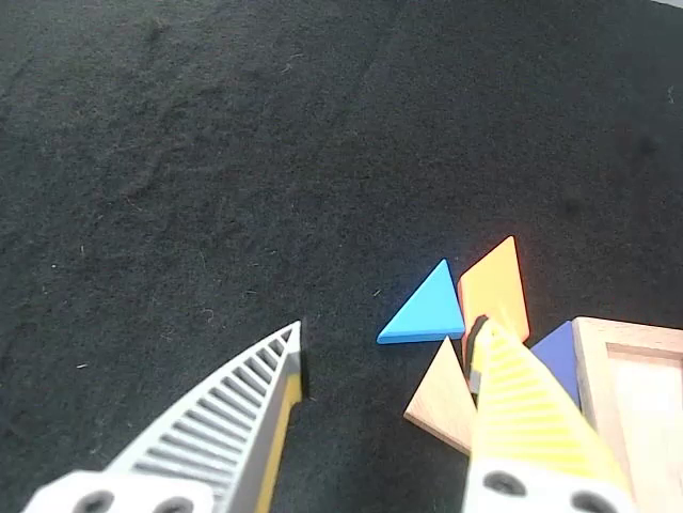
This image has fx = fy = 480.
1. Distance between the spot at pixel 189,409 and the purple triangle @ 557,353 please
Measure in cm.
14.6 centimetres.
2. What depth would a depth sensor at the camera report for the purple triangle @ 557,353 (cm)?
18.6 centimetres.
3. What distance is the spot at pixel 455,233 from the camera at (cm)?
22.2 centimetres.
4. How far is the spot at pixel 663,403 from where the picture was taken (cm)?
18.5 centimetres.
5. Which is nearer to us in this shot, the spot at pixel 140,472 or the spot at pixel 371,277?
The spot at pixel 140,472.
